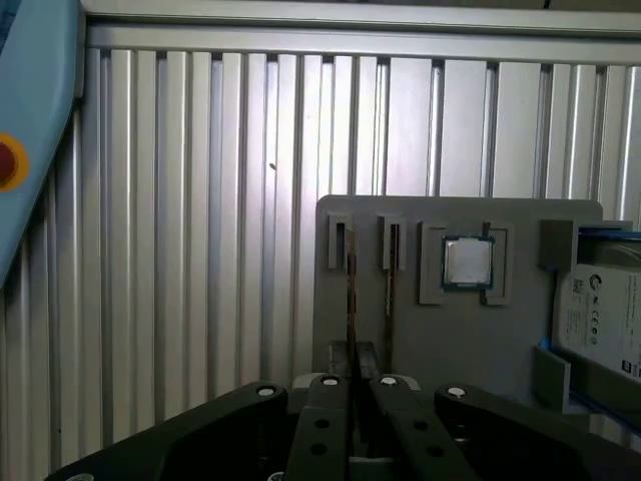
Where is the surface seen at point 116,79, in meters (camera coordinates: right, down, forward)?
(-0.146, -0.118, 0.279)

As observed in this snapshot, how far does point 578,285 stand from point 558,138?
108mm

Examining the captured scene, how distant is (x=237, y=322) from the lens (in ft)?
0.959

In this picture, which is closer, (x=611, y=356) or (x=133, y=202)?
(x=611, y=356)

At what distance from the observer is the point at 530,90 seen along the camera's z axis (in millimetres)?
282

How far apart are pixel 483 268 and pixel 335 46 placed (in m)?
0.187

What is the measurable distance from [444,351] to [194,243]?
0.648ft

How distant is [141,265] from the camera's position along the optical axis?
288 millimetres

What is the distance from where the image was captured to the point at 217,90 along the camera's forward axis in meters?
0.283

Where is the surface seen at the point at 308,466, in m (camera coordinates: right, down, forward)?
(-0.002, 0.041, 0.072)

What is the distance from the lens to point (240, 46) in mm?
278

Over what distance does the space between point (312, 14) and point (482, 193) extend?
176 millimetres

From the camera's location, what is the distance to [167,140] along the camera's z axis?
0.283m

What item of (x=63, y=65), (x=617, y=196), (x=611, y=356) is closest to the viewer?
(x=611, y=356)

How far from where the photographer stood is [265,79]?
11.07 inches

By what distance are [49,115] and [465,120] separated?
279 mm

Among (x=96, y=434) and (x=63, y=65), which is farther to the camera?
(x=96, y=434)

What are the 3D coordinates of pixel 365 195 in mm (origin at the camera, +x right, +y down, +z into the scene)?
(31, -35, 279)

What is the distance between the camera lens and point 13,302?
0.290m

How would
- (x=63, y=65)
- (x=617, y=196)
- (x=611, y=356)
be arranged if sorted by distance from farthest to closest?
(x=617, y=196), (x=63, y=65), (x=611, y=356)

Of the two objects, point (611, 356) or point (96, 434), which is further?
point (96, 434)

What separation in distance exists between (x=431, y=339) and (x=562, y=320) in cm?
8.9

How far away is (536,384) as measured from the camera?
11.10 inches
